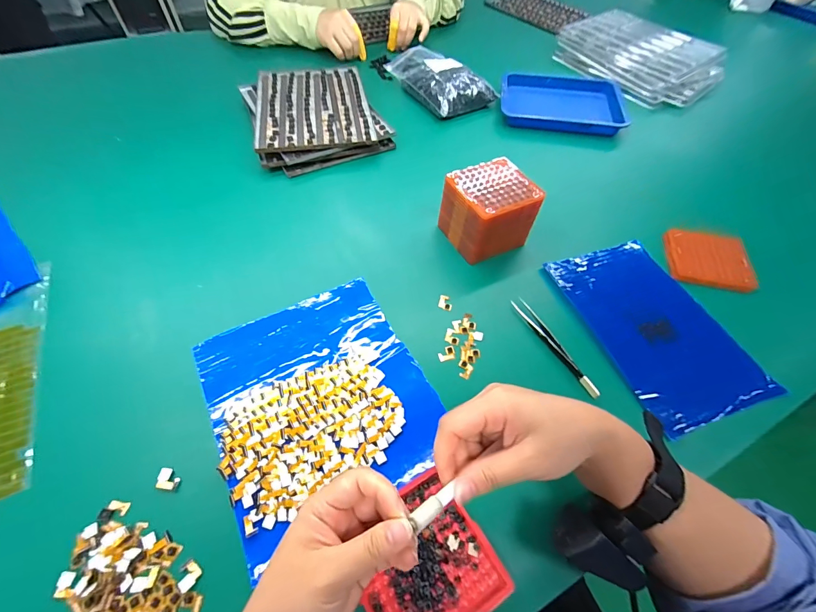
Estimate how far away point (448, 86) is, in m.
0.651
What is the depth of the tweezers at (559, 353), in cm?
38.9
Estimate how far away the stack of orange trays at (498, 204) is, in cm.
45.6
